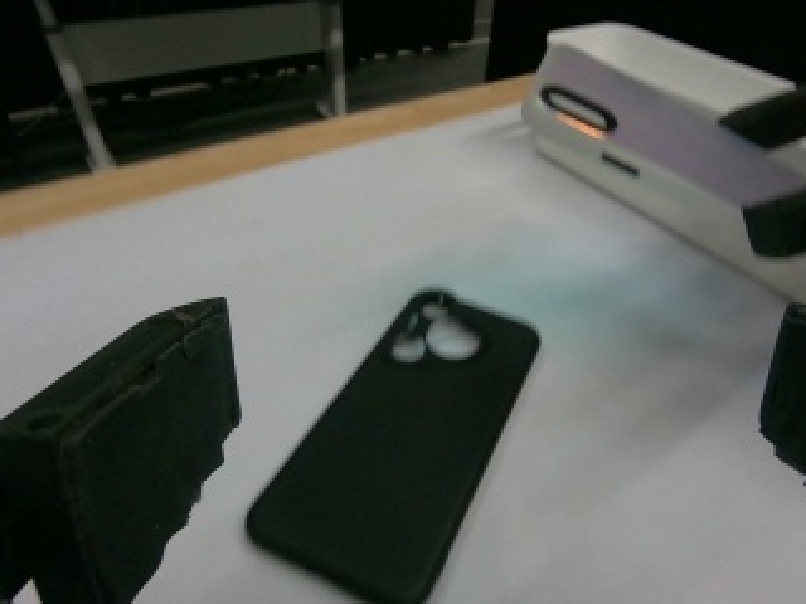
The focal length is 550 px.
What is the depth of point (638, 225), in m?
0.41
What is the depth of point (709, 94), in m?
0.42
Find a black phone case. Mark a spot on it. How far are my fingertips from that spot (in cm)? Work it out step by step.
Where the fingertips would meet: pixel (498, 334), depth ~ 11.2 cm
Black phone case: pixel (401, 441), depth ~ 23.9 cm
Forward = object depth - fingertip depth = 23.9 - 11.2 = 12.7 cm
Right of the fingertips ~ -3.0 cm
Down from the fingertips ~ 5.5 cm
Total distance = sqrt(forward**2 + right**2 + down**2) = sqrt(12.7**2 + (-3.0)**2 + 5.5**2) = 14.2 cm
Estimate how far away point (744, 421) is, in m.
0.28
